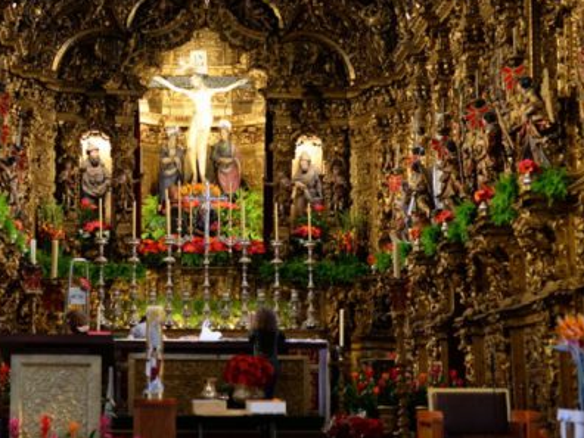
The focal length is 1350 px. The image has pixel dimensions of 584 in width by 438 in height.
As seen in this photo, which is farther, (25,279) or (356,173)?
(356,173)

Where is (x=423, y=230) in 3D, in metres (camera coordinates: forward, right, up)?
(19.33, 1.87, -0.17)

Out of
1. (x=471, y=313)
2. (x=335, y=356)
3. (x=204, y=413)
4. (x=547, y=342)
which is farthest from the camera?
(x=335, y=356)

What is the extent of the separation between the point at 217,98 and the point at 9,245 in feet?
22.1

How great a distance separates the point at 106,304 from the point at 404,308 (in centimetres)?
489

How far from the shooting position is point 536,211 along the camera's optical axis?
1428cm

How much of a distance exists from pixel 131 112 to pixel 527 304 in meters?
10.4

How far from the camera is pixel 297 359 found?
15097 mm

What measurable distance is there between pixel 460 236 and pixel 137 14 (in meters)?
9.06

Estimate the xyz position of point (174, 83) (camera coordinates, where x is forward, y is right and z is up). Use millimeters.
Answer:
(23868, -2077, 2407)

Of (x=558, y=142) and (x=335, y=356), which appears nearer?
(x=558, y=142)

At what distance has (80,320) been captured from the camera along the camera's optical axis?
1230 cm

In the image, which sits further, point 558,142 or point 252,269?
point 252,269

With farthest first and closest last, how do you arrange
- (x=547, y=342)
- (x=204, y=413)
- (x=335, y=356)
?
(x=335, y=356) → (x=547, y=342) → (x=204, y=413)

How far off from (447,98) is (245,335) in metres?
4.56

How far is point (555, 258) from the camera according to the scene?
14645 millimetres

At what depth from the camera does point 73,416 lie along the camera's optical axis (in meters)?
9.72

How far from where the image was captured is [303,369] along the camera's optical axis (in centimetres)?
1508

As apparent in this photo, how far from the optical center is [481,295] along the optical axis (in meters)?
17.7

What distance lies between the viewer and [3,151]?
18456 mm

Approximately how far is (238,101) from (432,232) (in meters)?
6.48

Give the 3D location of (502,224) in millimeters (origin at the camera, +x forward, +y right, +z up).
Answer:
(15676, 2406, -68)

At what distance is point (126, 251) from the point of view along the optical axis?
74.6ft
